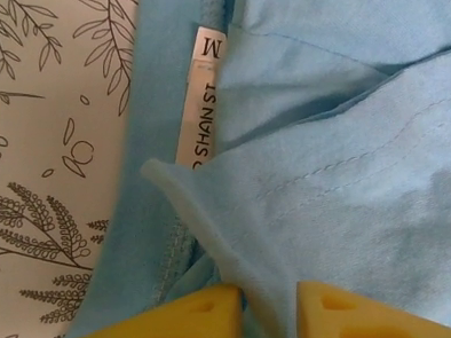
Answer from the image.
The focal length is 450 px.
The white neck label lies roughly 60mm from the fingertips.
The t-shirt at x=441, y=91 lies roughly 81mm from the fingertips.
